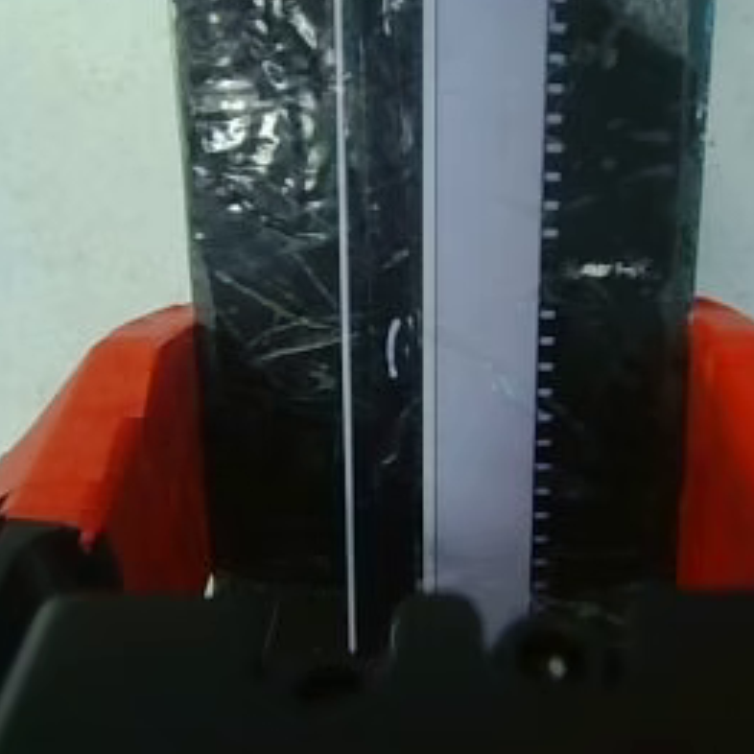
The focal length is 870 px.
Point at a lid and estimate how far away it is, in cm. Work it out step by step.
Pixel: (435, 116)
Opposite edges: (190, 193), (697, 204)
Apparent span = √((697 − 190)² + (204 − 193)²) = 507 px
Physical span ≈ 6.2 cm
Distance = focal length × physical span / apparent span = 870 × 6.2 / 507 = 10.6 cm
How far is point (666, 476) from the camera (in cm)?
11.2
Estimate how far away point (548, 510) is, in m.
0.110
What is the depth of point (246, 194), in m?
0.105
